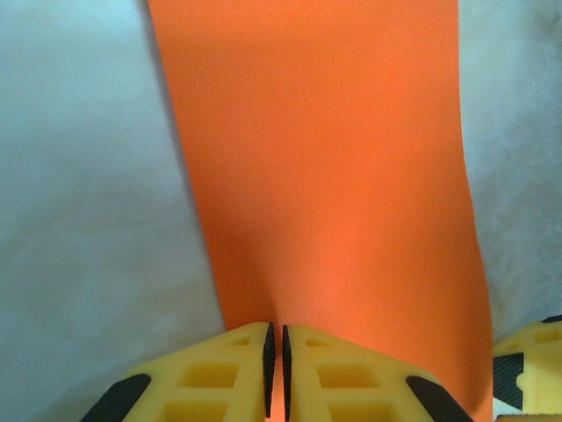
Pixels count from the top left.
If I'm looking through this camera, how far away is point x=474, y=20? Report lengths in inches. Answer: 5 in
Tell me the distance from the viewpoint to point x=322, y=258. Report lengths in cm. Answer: 10 cm
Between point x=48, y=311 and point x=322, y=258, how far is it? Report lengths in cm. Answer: 7 cm
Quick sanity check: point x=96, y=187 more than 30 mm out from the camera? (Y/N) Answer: Y
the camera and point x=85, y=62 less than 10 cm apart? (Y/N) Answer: Y
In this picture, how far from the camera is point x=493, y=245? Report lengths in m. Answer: 0.14 m
